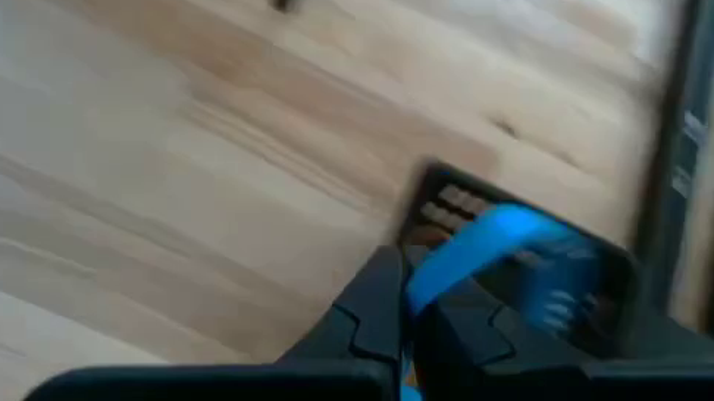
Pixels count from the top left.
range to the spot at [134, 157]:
23.7 cm
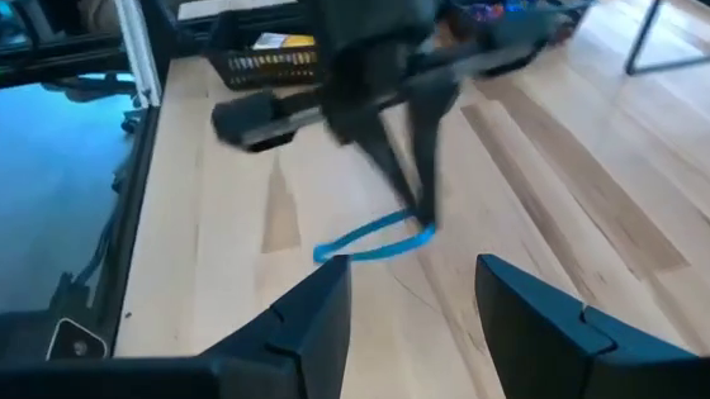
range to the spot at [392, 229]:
32.9 cm
